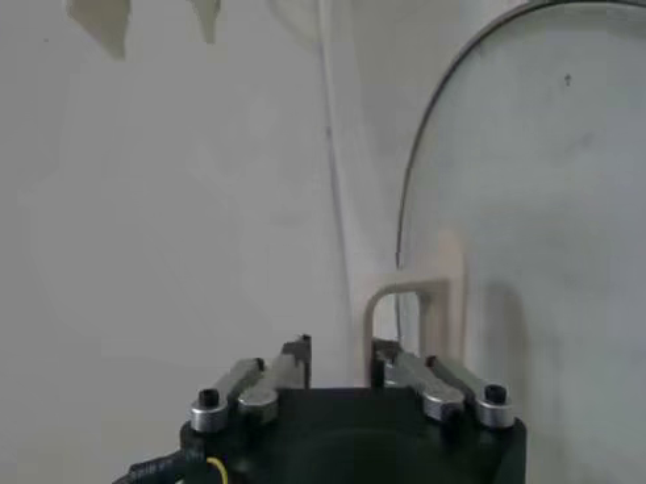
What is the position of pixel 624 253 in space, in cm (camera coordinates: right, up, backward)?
(10.2, -0.4, -14.6)

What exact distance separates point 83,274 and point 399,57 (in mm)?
452

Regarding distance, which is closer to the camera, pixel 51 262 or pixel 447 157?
pixel 447 157

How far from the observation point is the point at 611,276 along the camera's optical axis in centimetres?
15.3

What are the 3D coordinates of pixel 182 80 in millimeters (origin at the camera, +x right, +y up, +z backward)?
(-172, 196, -522)

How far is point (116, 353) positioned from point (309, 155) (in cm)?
35.7

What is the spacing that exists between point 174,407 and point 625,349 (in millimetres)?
552

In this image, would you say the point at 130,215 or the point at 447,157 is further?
the point at 130,215

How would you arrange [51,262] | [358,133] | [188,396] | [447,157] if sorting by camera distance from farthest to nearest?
[188,396] > [51,262] > [358,133] > [447,157]

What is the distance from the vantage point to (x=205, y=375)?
574 mm

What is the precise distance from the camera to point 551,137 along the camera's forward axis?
171mm

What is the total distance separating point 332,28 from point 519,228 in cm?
36.7

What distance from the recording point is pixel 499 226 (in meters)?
0.215

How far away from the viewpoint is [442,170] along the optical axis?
26.8cm

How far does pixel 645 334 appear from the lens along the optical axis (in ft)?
0.467

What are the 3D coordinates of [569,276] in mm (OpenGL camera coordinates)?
(98, -14, -173)

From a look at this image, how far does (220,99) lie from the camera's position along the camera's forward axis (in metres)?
0.533

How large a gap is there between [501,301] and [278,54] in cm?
43.7

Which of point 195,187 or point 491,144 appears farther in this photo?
point 195,187

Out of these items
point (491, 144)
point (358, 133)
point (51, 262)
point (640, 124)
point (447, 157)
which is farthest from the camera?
point (51, 262)

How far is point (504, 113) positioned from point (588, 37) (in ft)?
0.171

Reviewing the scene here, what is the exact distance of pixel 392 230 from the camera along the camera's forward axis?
0.373m

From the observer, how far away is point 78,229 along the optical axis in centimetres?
52.3
